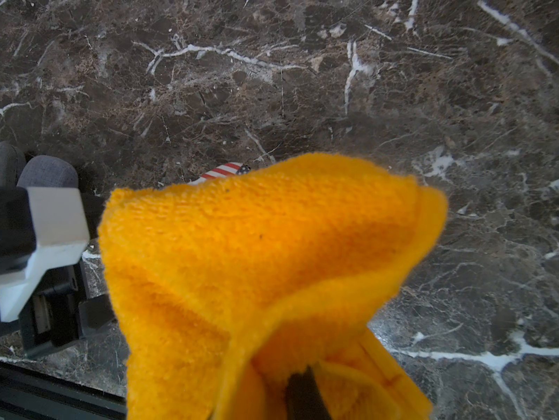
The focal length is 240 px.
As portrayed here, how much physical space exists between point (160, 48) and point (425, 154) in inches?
12.65

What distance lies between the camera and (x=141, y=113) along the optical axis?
284 millimetres

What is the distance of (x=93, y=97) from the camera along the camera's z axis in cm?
30.0

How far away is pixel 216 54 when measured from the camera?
0.27m

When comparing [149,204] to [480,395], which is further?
[480,395]

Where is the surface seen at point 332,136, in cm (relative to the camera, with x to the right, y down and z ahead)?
(5.3, -6.9, 24.0)

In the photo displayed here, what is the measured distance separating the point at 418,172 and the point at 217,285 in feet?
0.72

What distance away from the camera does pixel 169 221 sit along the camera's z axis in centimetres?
6.8

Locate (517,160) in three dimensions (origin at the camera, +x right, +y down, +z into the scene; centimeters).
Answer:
(20.4, -4.0, 21.1)

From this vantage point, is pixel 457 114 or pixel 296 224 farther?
pixel 457 114

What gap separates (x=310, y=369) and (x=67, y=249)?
0.397 feet

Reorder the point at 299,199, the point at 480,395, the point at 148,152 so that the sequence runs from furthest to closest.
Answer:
the point at 148,152 > the point at 480,395 > the point at 299,199

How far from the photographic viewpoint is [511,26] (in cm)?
21.6

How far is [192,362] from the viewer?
3.37 inches

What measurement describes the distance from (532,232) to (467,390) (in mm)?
137

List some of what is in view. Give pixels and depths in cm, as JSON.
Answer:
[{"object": "cloth", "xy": [262, 272], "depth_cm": 6.9}]

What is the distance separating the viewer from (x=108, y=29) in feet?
0.99

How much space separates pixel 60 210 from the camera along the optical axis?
0.11 metres
